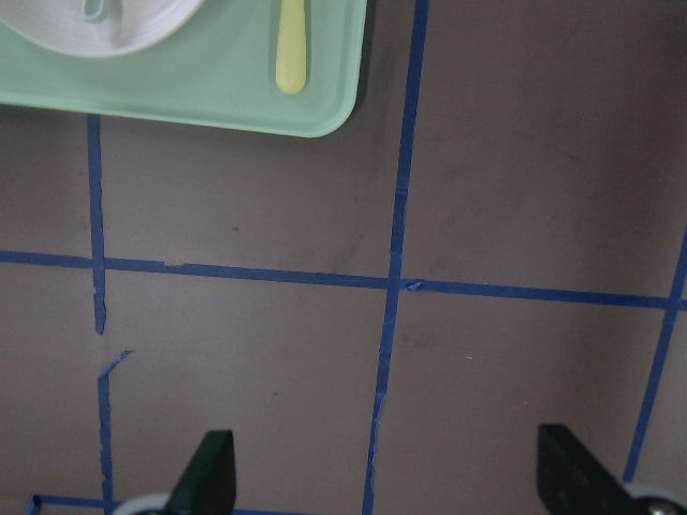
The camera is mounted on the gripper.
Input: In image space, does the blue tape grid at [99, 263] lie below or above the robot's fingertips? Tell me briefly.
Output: The blue tape grid at [99, 263] appears above the robot's fingertips in the photo.
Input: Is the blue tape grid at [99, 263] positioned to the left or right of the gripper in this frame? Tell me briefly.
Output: Should be left.
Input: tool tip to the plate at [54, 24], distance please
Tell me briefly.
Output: roughly 365 mm
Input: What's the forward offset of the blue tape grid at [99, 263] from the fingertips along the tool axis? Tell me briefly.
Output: Something like 248 mm.
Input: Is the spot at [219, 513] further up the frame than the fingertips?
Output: No.
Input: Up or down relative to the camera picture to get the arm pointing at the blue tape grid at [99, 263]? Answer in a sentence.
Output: Move the hand up.
